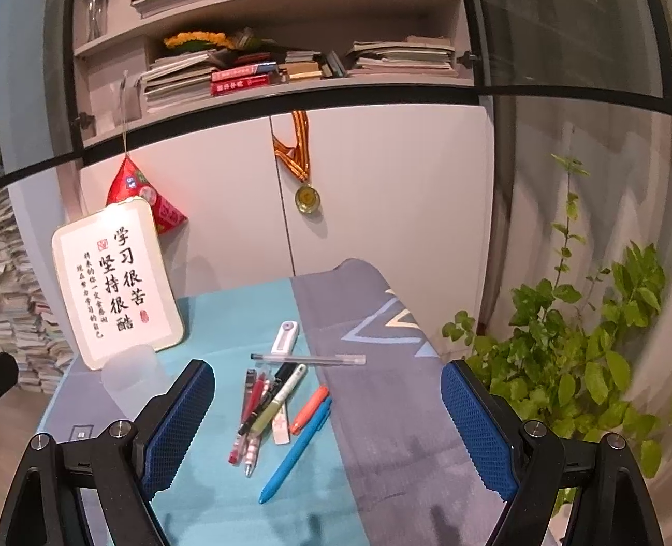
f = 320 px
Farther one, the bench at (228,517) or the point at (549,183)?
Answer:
the point at (549,183)
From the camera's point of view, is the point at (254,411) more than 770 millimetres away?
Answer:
no
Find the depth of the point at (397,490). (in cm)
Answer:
23.2 centimetres
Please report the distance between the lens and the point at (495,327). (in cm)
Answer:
96.1 centimetres
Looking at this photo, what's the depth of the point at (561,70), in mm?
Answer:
423 millimetres
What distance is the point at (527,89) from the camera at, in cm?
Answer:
48.0 centimetres
